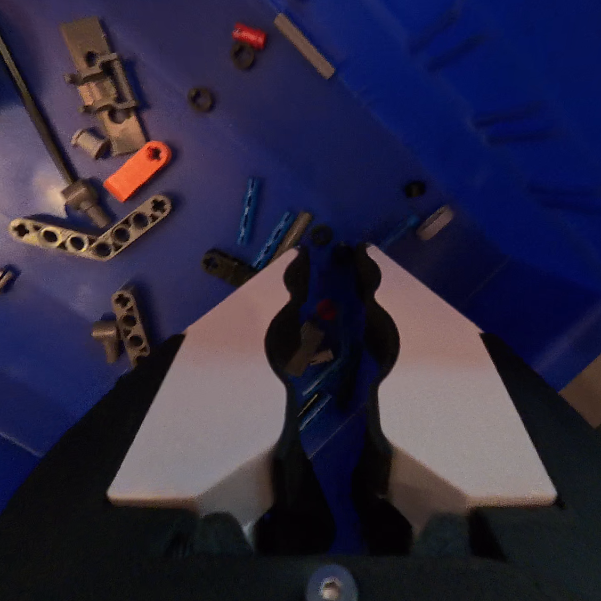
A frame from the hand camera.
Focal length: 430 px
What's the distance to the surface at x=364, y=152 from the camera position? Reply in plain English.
Measured from the camera, the surface at x=364, y=152 is 5.9 in away.
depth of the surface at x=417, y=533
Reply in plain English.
The distance from the camera to the surface at x=417, y=533 is 2.9 in.
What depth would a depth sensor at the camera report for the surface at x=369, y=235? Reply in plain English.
From where the picture was taken, the surface at x=369, y=235 is about 6.3 in away.
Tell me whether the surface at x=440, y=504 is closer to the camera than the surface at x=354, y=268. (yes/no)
Yes.
